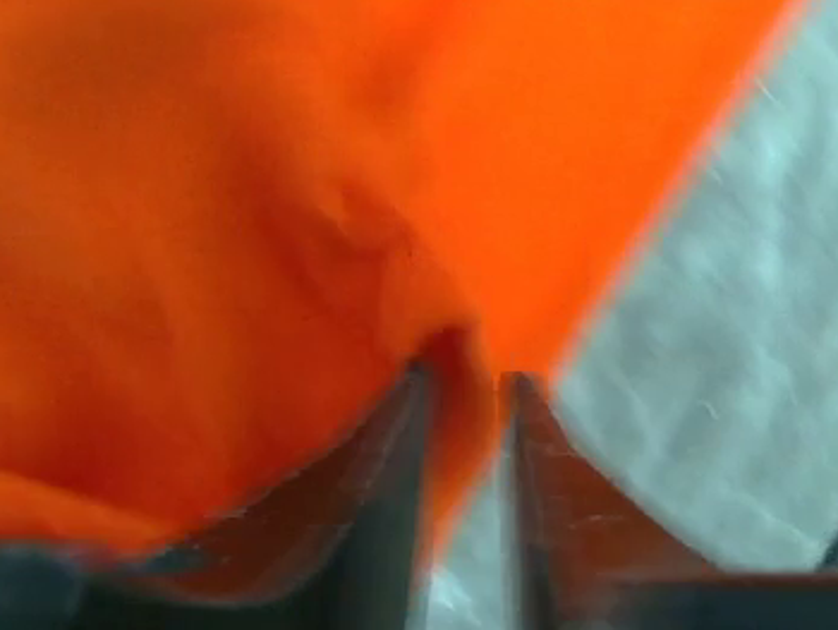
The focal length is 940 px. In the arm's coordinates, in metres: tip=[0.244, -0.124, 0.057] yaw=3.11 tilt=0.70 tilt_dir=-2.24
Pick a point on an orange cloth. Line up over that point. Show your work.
Orange cloth: at (214, 53)
Going straight down, the gripper lands at: (390, 315)
Error right in the picture ≈ -0.029 m
Error up in the picture ≈ 0.050 m
Picture right, in the arm's axes = (cos(yaw), sin(yaw)) = (cos(3.11), sin(3.11)) = (-1.000, 0.032)
Picture up, in the arm's axes = (-sin(yaw), cos(yaw)) = (-0.032, -1.000)
Move = error right · picture right + error up · picture up = -0.029 · (-1.000, 0.032) + 0.050 · (-0.032, -1.000) = (0.027, -0.051) m
Goal = tip + move = (0.244, -0.124) + (0.027, -0.051) = (0.271, -0.175) m
Length of the move = √(0.027² + (-0.051)²) = 0.058 m
Lined up to begin with (within 0.02 m)? 0.058 ≥ 0.02, so no
